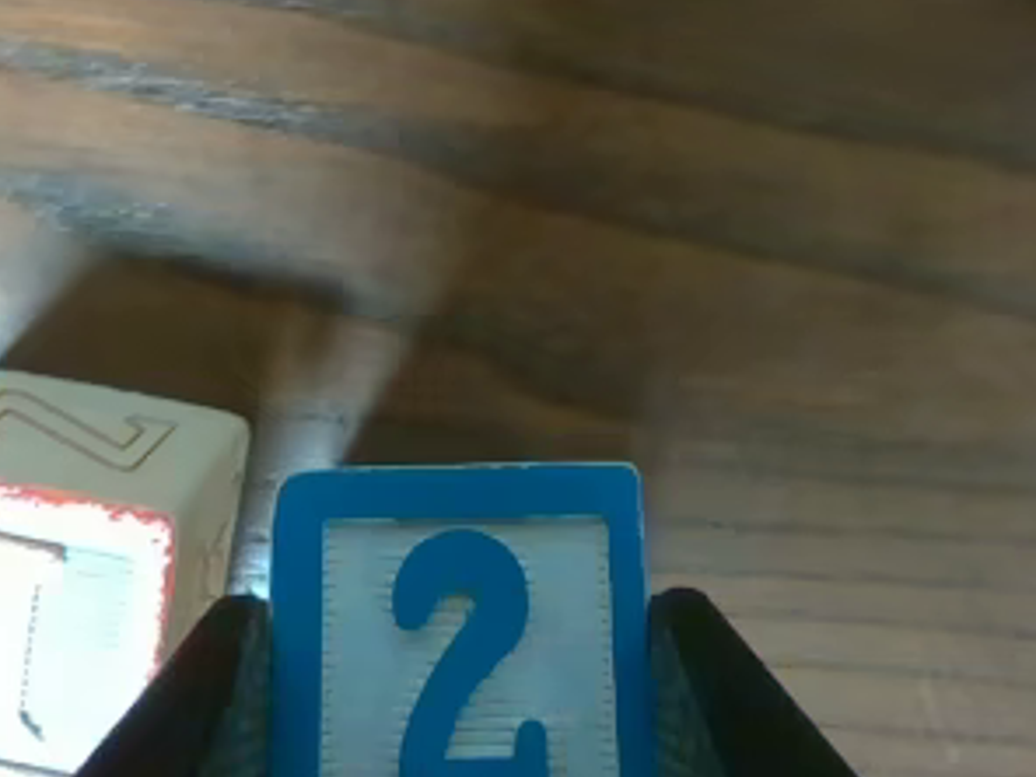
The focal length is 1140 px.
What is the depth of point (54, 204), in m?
0.121
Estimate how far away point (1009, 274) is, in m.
0.119
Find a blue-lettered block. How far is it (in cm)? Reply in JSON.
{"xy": [460, 589], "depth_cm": 8.8}
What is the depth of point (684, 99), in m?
0.118
